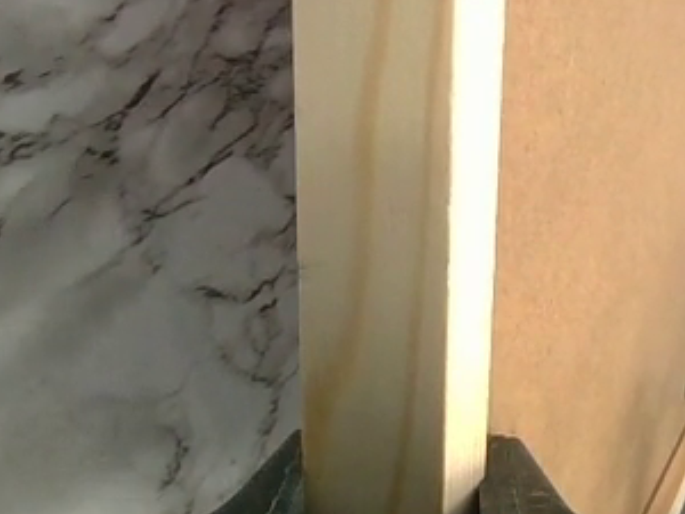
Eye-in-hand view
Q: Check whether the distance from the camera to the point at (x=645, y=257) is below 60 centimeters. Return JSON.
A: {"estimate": true}
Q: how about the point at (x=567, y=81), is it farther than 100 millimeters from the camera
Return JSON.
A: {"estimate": true}
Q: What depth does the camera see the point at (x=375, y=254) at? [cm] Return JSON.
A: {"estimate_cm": 10.8}
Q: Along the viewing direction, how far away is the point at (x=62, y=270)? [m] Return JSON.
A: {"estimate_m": 0.233}
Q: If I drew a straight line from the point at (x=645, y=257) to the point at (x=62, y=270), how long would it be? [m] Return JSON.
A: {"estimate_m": 0.167}
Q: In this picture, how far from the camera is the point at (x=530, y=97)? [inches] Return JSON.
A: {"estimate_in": 7.0}
